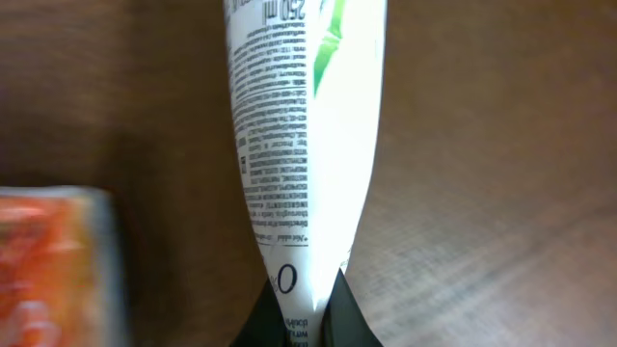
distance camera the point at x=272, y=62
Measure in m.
0.073 meters
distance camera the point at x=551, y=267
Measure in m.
0.167 meters
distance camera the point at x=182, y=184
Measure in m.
0.116 meters
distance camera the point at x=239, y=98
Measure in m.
0.079 meters
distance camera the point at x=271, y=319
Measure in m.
0.064 meters
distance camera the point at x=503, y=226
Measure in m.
0.159 meters
